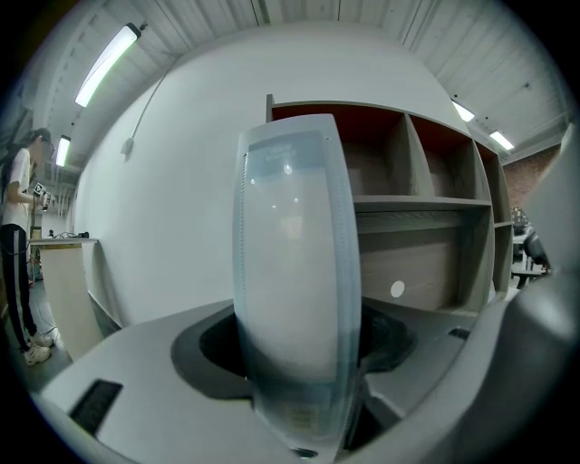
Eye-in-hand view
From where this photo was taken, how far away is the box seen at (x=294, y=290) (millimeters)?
69
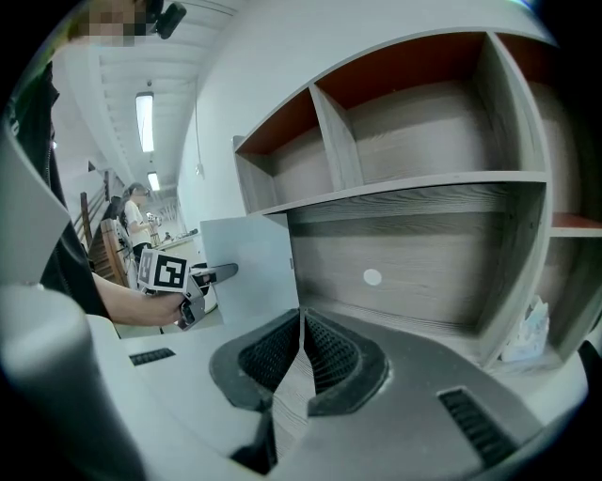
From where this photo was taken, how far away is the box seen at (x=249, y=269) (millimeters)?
340
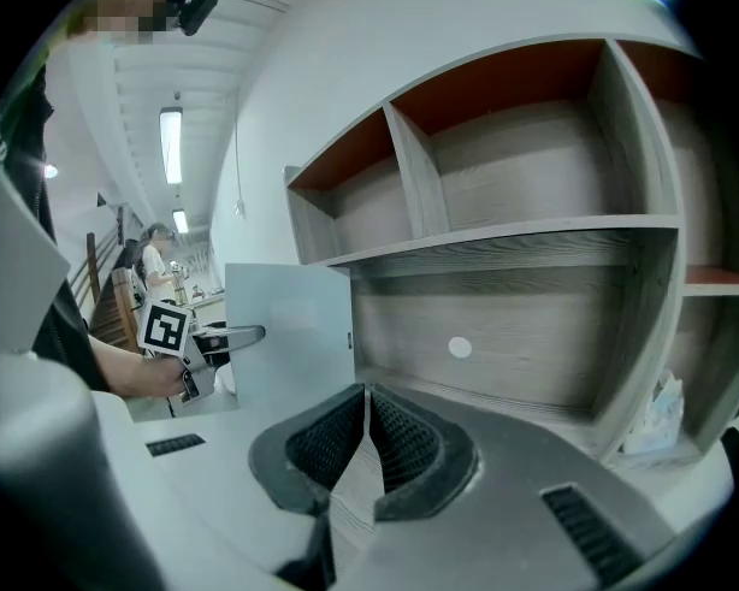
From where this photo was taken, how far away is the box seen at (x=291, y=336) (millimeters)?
312
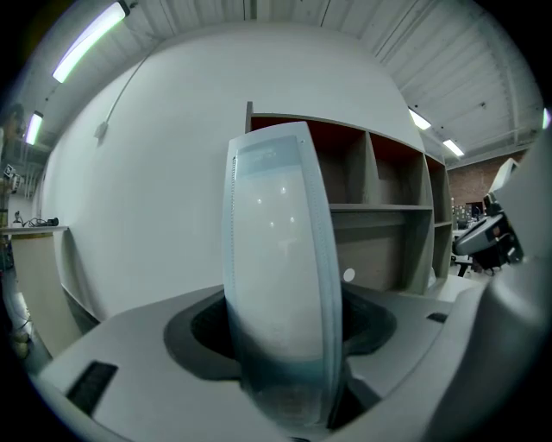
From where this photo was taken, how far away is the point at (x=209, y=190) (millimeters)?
371
